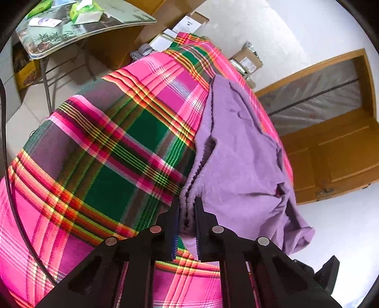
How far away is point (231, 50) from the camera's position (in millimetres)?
916

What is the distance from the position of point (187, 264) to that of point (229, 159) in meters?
0.150

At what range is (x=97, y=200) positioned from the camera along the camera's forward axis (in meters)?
0.101

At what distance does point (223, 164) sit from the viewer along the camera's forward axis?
191mm

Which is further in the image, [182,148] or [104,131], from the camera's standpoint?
[182,148]

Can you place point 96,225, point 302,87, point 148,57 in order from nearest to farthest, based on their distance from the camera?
1. point 96,225
2. point 148,57
3. point 302,87

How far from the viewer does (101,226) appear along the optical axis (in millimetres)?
97

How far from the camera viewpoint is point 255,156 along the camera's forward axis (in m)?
0.294

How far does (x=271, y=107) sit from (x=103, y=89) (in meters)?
1.828

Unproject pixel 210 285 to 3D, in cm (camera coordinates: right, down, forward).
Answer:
(2.9, 16.8, 14.7)

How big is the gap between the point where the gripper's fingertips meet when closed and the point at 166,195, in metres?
0.028

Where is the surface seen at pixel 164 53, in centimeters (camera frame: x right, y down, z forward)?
(-4.1, -18.8, 19.8)

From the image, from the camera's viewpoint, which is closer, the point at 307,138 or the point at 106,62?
the point at 106,62

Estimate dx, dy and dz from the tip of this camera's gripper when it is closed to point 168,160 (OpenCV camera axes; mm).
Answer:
(-22, -37, 28)

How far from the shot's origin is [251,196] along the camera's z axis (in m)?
0.233

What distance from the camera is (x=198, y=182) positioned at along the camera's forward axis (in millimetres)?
149

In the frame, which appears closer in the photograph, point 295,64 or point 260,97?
point 295,64

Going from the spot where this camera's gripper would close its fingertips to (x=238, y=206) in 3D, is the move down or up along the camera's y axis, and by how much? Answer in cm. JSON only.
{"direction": "down", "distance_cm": 2.9}

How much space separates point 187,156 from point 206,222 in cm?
10.0

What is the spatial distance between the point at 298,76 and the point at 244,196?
1.349 metres

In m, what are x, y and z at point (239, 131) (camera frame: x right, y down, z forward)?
(0.096, -0.060, 0.260)

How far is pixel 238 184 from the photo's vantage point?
0.213 m

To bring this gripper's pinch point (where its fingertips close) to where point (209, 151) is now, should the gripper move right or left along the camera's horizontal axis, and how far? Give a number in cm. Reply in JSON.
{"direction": "right", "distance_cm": 2.7}

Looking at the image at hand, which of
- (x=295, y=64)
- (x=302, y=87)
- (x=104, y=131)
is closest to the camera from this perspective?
(x=104, y=131)

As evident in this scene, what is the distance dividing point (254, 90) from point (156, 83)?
1308 millimetres

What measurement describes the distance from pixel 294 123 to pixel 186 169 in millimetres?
1954

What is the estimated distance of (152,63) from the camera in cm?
17.1
